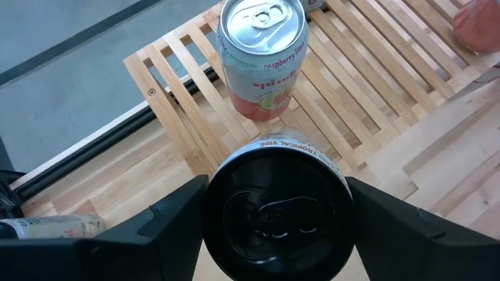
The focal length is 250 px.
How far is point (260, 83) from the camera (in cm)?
18.0
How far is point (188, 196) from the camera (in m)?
0.083
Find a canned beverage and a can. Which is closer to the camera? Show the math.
Canned beverage: at (262, 34), depth ≈ 16.0 cm
Can: at (278, 222), depth ≈ 8.9 cm
Comparison: 8.9 < 16.0
Answer: can
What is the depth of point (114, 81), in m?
1.386
